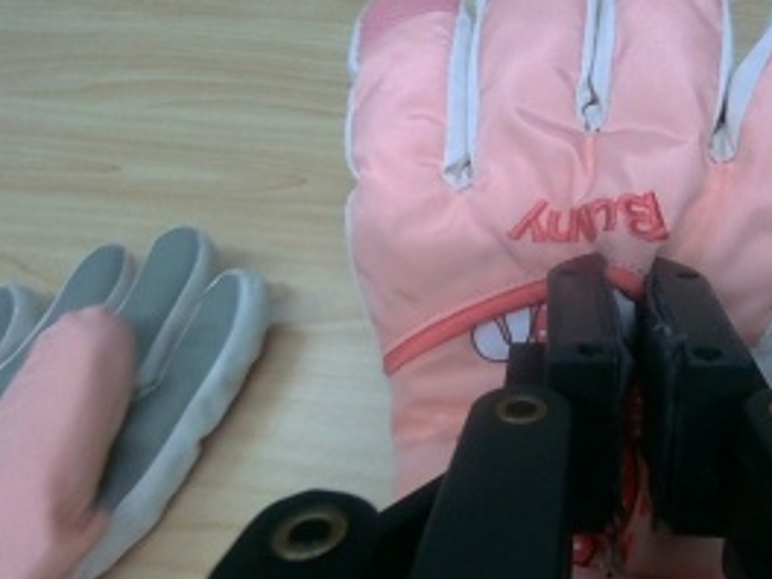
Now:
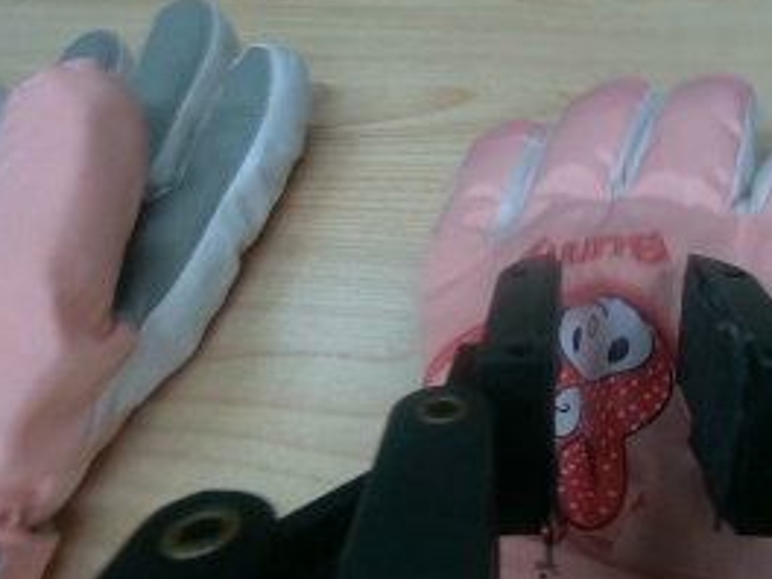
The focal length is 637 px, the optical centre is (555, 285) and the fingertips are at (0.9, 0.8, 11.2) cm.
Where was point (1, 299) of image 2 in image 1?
[12, 506]
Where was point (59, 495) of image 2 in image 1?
out of view
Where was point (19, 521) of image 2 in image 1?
out of view
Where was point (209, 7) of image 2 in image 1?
[197, 236]
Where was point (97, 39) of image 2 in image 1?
[108, 252]
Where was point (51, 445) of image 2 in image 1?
out of view
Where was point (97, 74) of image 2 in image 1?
[103, 319]
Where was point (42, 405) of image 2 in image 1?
out of view
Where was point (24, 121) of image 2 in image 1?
[44, 362]
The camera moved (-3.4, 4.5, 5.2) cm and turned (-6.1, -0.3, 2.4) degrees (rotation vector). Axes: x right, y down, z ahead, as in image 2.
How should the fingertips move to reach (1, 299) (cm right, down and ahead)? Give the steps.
Same point in image 1: (12, 506)
Lens distortion: small
With the camera's turn undone = (12, 506) rotated by (6.1, 0.3, -2.4) degrees = (43, 453)
Disparity in y = 453 - 299 = 154 px
Pixels from centre = 453 - 285 = 168 px
Depth = (focal length * move down - pixels from centre * move ahead) / disparity = (637 * 4.5 - 168 * 5.2) / 154 = (2866.5 - 873.6) / 154 = 1992.9 / 154 = 12.9 cm
Right of the camera = (x - centre x) * depth / focal length = (1 - 555) * 12.9 / 637 = -11.2 cm
Down from the camera = (y - centre y) * depth / focal length = (299 - 285) * 12.9 / 637 = 0.3 cm
From the fingertips = (right, down, depth) - fingertips = (-11.2, 0.3, 12.9) - (0.9, 0.8, 11.2) = (-12.1, -0.5, 1.7) cm
Between the fingers? no
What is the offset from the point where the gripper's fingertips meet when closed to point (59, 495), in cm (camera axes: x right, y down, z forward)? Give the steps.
Same point in image 1: out of view, so can't triangulate
Depth: about 13.7 cm
Right of the camera: about -10.8 cm
Down from the camera: about 4.6 cm
From the fingertips = (right, down, depth) - fingertips = (-10.8, 4.6, 13.7) - (0.9, 0.8, 11.2) = (-11.7, 3.8, 2.5) cm
Between the fingers? no
